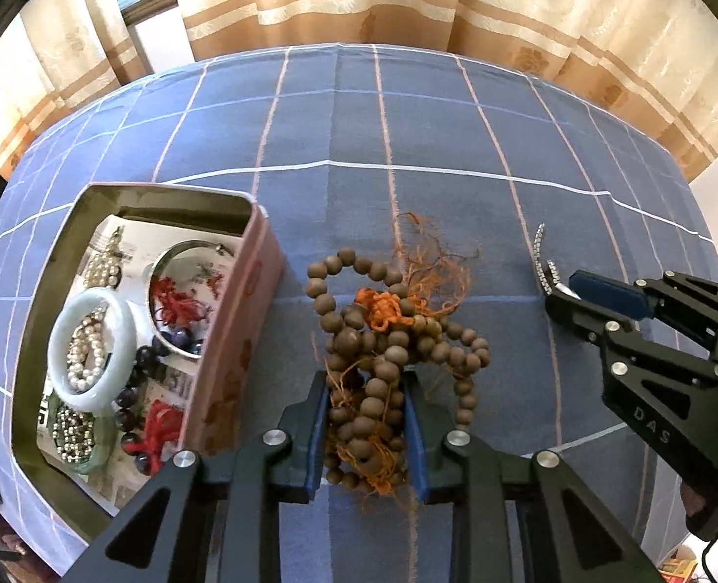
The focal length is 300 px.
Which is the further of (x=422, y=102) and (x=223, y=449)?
(x=422, y=102)

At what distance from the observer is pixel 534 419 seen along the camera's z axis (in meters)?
0.136

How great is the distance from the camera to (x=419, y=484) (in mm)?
67

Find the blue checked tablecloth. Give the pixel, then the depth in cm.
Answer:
(410, 200), 17.9 cm

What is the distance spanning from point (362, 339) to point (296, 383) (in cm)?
5.5

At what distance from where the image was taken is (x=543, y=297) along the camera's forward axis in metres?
0.161

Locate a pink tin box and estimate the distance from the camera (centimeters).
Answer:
(243, 308), 12.3 centimeters

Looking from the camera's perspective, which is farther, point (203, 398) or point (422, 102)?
point (422, 102)

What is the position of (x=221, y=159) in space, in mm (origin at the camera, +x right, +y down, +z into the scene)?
(-99, -96, 187)

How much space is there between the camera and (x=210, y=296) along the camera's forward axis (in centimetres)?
15.1

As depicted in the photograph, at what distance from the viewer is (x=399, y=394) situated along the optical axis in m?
0.103

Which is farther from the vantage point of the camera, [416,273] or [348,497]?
[416,273]

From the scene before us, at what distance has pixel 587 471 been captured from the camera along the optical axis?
122 millimetres

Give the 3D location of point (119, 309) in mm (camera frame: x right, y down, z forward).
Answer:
(-129, 8, 125)

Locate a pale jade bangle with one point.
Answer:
[91,347]

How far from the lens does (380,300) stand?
0.109 m

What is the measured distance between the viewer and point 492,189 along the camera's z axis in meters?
0.187

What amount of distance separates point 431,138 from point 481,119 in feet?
0.203

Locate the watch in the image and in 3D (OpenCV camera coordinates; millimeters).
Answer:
(539, 268), at (112, -15, 163)

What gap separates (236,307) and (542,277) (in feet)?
0.545

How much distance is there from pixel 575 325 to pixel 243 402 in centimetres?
17.1
